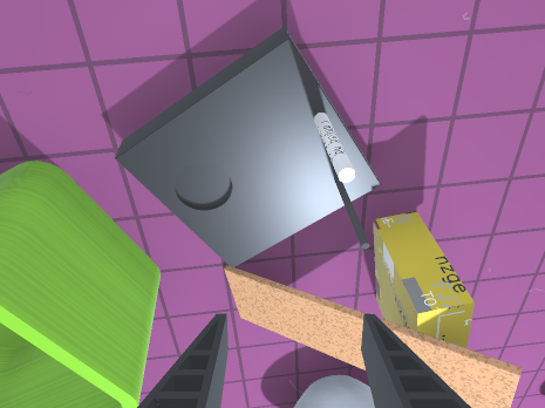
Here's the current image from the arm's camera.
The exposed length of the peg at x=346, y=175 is 57 millimeters.
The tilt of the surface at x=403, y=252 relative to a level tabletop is 90°.
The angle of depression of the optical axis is 53°.
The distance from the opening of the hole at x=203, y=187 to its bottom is 4 millimeters.
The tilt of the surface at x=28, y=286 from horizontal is 90°.
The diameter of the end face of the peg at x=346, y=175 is 7 millimeters.
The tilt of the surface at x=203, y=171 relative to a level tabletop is 0°.
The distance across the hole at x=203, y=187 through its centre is 34 millimeters.
